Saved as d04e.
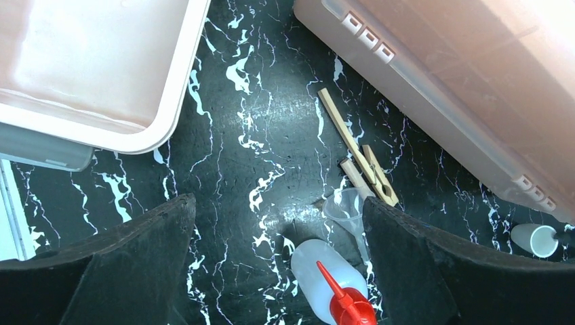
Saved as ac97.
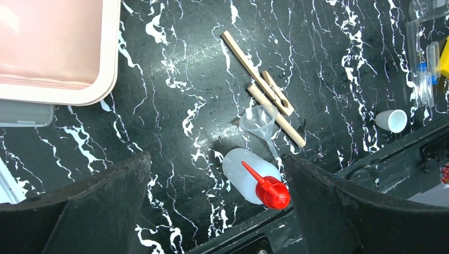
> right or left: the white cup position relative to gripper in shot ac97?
Right
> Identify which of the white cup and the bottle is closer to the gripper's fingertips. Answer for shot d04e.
The bottle
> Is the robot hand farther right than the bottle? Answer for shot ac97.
Nope
